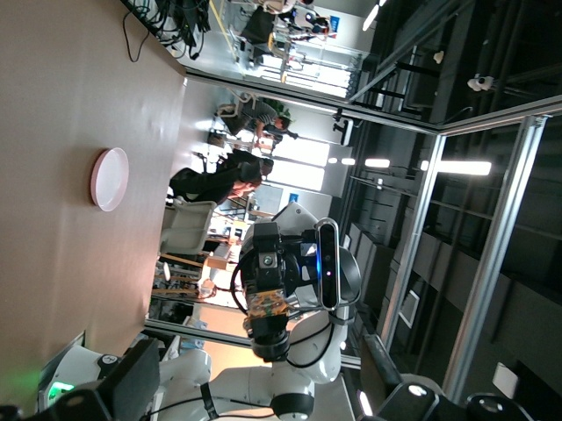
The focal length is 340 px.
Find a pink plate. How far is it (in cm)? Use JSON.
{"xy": [110, 174], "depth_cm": 97.5}
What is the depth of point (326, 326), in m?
0.737
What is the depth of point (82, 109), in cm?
80.3
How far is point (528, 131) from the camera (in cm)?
97.9
